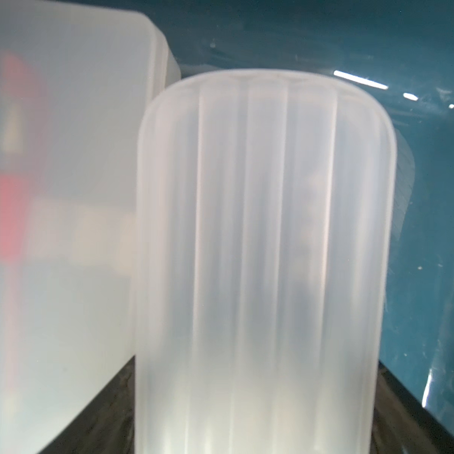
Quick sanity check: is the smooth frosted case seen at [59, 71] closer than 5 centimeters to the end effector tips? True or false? false
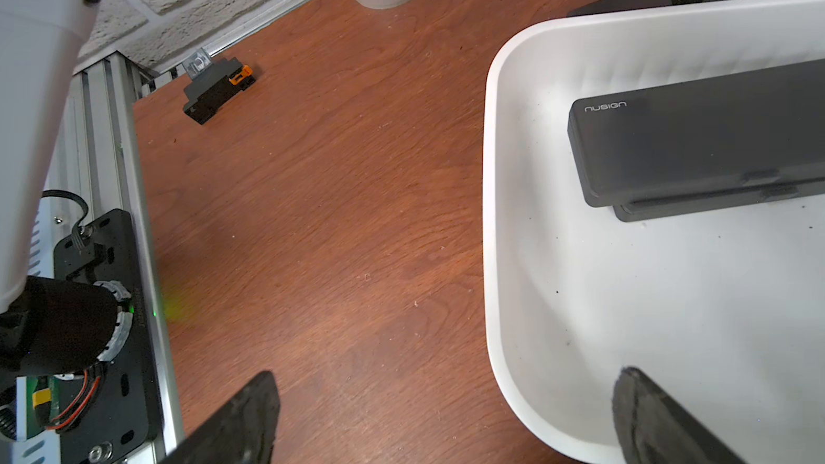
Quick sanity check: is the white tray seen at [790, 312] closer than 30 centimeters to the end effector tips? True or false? true
